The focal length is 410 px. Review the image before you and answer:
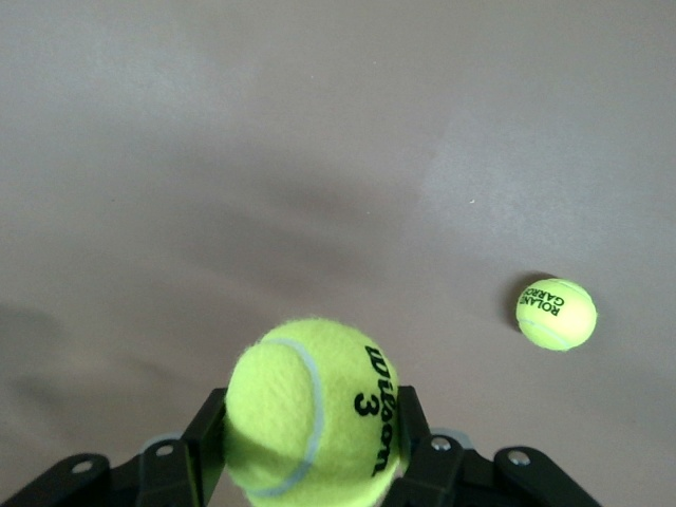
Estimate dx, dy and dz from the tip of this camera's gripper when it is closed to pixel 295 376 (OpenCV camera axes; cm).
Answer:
(-0.3, -2.2, -3.8)

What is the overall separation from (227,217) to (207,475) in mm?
369

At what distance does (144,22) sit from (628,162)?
52.4 centimetres

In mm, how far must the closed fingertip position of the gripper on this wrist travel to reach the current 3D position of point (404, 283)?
292

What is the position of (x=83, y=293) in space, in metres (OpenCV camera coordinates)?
(-0.324, 0.048, 0.512)

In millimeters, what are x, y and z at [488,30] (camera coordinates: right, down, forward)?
(143, -217, 391)

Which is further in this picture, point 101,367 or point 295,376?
point 101,367

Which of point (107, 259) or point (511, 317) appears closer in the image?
point (511, 317)

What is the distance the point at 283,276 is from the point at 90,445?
1.210 ft

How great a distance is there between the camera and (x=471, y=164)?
41.2 centimetres

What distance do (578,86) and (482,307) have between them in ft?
0.770

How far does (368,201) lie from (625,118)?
25.6 cm

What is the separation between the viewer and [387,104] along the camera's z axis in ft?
1.368

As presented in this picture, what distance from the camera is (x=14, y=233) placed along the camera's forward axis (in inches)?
20.31

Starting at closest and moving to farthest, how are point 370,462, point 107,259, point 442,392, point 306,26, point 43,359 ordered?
point 370,462, point 306,26, point 442,392, point 107,259, point 43,359

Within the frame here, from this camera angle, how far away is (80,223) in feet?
1.633

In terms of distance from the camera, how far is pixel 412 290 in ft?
1.452

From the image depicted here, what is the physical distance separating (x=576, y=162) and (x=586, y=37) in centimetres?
11.4

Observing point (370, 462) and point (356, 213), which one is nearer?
point (370, 462)

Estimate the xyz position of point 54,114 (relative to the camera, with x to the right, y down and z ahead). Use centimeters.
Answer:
(-34.0, -16.8, 48.2)

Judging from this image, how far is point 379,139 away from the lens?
424mm

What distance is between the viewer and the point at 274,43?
427 millimetres

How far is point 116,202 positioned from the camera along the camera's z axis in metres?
0.485

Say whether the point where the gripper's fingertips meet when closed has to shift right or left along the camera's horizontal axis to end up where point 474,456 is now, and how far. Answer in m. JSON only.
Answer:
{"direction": "right", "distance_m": 0.048}

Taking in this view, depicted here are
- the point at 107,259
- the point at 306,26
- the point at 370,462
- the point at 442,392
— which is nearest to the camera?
the point at 370,462

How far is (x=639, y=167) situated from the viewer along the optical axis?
0.387m

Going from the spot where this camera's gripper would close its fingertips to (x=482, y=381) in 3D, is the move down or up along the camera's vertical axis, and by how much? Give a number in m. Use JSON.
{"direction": "down", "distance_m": 0.079}
